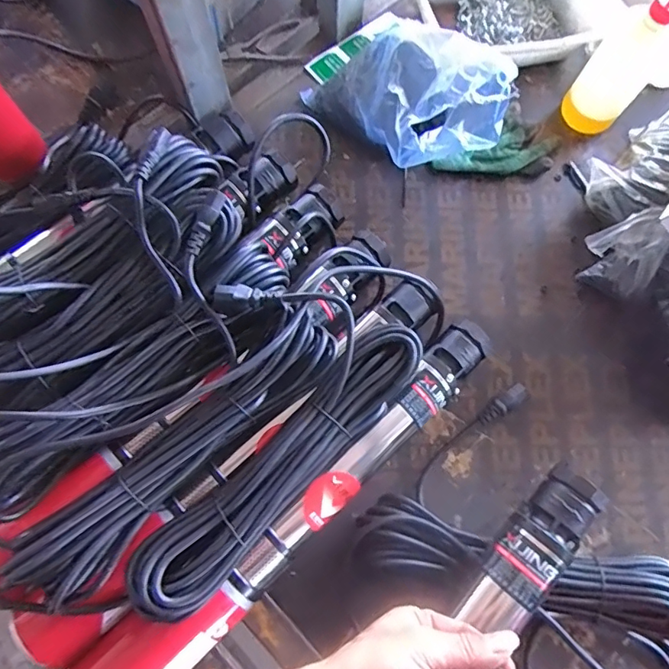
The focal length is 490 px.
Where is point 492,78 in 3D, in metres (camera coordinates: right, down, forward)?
(0.181, -0.294, 0.564)

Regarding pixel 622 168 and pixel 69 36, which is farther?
pixel 69 36

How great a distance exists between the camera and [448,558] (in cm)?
49.8

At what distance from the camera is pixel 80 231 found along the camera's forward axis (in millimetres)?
491

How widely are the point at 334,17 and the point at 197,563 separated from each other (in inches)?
27.17

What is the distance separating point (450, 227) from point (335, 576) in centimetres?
44.3

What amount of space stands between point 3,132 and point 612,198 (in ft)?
2.517

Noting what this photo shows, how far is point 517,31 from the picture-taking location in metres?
0.724

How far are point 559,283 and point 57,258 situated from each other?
583 mm

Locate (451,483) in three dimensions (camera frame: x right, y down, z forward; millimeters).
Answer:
(133, 169, 560)

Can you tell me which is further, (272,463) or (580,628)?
(580,628)

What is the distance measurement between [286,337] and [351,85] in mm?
380

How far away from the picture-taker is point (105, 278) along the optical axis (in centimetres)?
48.5

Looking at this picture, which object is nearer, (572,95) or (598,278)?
(598,278)

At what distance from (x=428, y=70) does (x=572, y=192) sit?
0.254m

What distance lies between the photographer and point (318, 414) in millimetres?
471

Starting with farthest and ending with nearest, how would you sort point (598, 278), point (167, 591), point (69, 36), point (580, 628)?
point (69, 36)
point (598, 278)
point (580, 628)
point (167, 591)

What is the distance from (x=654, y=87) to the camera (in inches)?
28.22

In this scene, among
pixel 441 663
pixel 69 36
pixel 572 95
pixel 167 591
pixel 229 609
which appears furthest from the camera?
pixel 69 36

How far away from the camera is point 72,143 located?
0.581 metres

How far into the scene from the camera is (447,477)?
0.561 m

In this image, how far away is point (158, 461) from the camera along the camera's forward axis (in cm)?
44.1

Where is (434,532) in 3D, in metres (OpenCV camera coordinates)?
(0.101, 0.200, 0.496)
